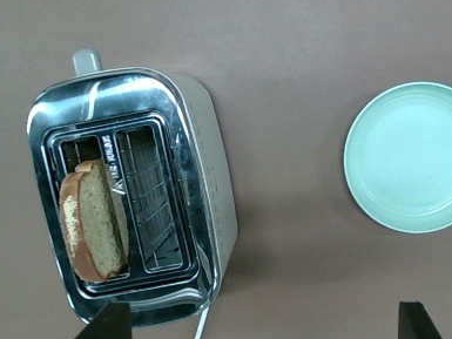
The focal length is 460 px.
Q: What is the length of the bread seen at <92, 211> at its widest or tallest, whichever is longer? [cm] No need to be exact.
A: 11 centimetres
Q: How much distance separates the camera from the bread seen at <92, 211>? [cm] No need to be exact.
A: 40 centimetres
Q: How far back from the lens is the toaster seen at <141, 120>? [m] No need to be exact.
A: 0.42 metres
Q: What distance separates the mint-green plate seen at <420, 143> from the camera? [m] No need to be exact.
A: 0.61 metres
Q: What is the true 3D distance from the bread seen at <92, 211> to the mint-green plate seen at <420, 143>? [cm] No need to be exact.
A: 41 centimetres
